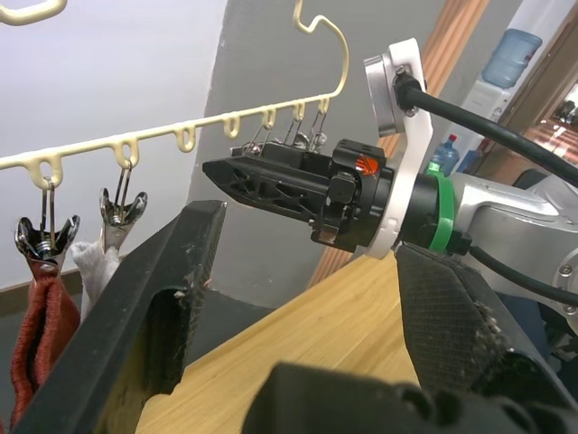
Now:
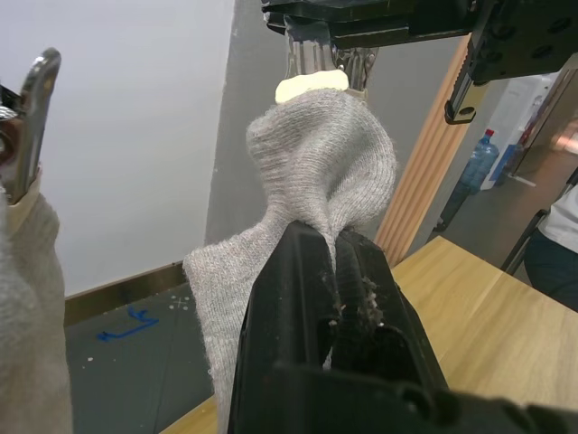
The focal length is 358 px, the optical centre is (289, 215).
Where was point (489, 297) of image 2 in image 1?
hidden
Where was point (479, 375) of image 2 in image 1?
[390, 350]
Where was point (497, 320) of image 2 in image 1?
hidden
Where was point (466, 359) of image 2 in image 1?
[384, 339]
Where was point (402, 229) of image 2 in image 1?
hidden
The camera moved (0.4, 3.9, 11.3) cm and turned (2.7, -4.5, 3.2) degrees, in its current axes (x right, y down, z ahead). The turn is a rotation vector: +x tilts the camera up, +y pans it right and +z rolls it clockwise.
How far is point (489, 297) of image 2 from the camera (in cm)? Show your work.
In image 1: hidden, so can't triangulate
Depth ≈ 38.6 cm
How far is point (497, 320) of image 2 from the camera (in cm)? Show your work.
In image 1: hidden, so can't triangulate
Depth ≈ 35.7 cm
